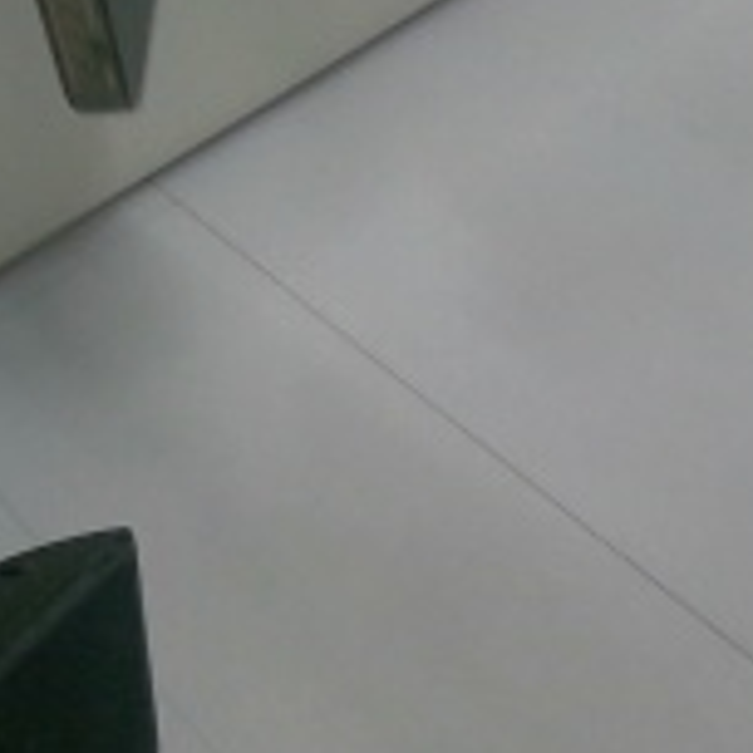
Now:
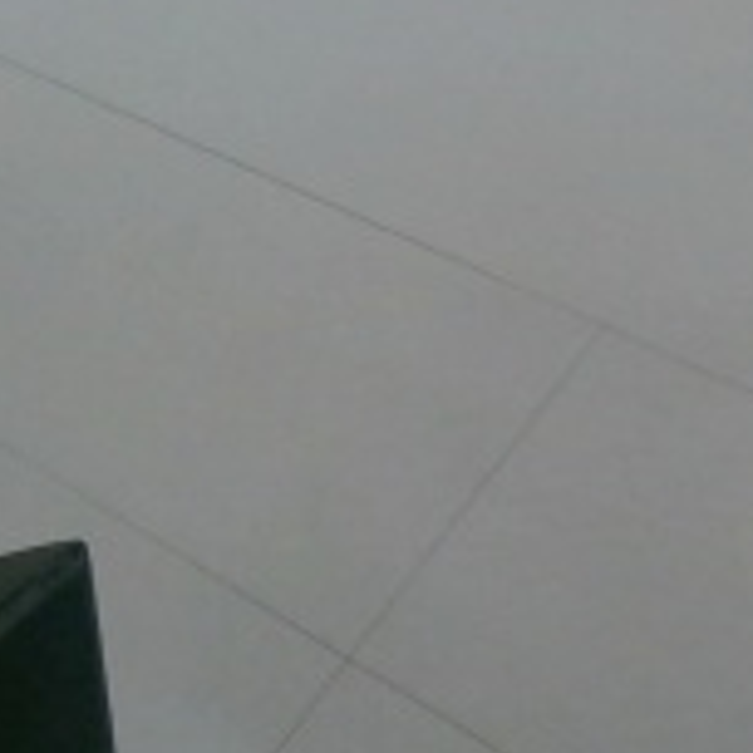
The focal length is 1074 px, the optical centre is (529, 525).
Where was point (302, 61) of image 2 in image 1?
[749, 453]
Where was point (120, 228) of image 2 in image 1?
[530, 658]
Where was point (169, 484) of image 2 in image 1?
out of view
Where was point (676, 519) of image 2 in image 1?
out of view
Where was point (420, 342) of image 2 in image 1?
out of view
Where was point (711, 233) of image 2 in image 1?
out of view
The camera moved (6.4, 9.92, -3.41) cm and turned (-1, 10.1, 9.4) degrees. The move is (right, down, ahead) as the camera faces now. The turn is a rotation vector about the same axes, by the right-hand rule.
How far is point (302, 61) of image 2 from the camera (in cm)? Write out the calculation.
Match in image 1: (749, 453)
Lens distortion: small
Corrected for the turn = (749, 453) rotated by (1, -10.1, -9.4) degrees = (542, 417)
Disparity in y = 417 - 61 = 356 px
Pixels from centre = 417 - 525 = -108 px
Depth = (focal length * move down - pixels from centre * move ahead) / disparity = (1074 * 9.92 - (-108) * (-3.41)) / 356 = (10654.08 - 368.28) / 356 = 10285.8 / 356 = 28.9 cm
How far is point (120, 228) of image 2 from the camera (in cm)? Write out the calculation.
Match in image 1: (530, 658)
Lens distortion: small
Corrected for the turn = (530, 658) rotated by (1, -10.1, -9.4) degrees = (360, 654)
Disparity in y = 654 - 228 = 426 px
Pixels from centre = 654 - 525 = 129 px
Depth = (focal length * move down - pixels from centre * move ahead) / disparity = (1074 * 9.92 - 129 * (-3.41)) / 426 = (10654.08 - (-439.89)) / 426 = 11093.97 / 426 = 26.0 cm
